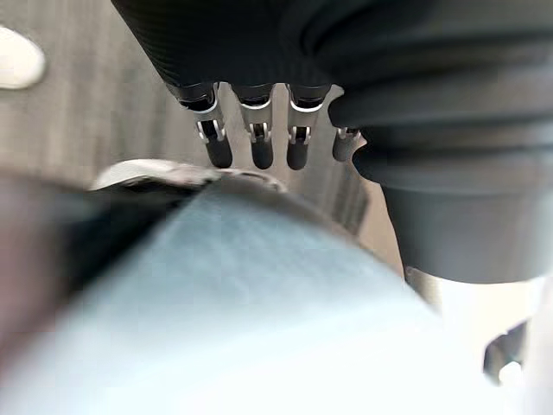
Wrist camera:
Which is closer to where the photo was taken from, the spot at [515, 32] or the spot at [19, 258]?

The spot at [515, 32] is closest.

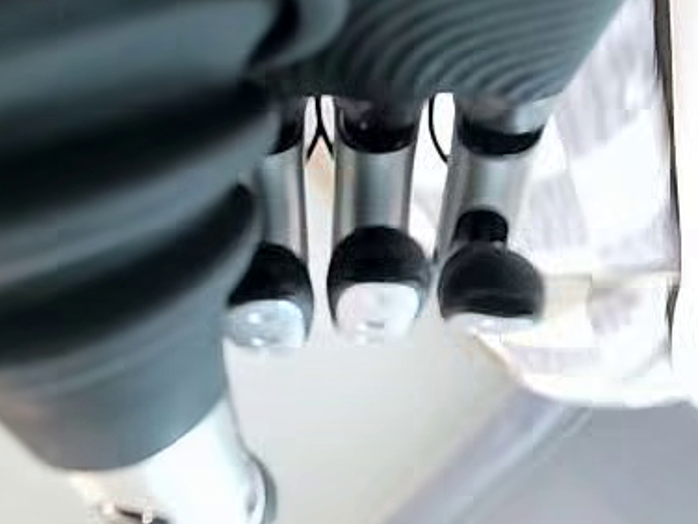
Which is closer to where the photo was taken from, the spot at [177, 64] or the spot at [138, 400]?

The spot at [177, 64] is closest.

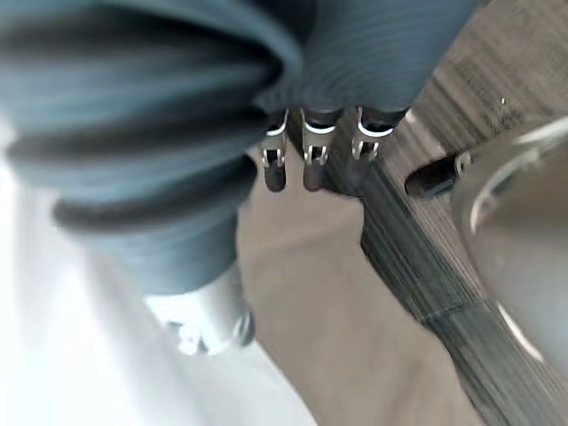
Which is closer to where the photo was taken from, the spot at [150, 35] or the spot at [391, 117]?

The spot at [150, 35] is closest.

